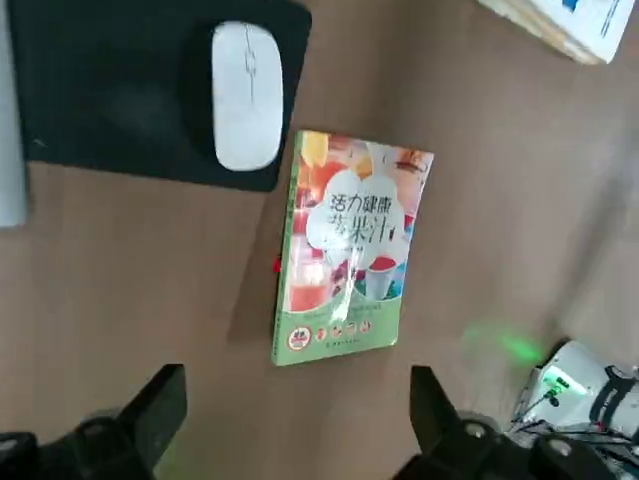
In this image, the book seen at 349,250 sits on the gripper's right.
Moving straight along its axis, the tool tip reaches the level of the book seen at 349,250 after 0.275m.
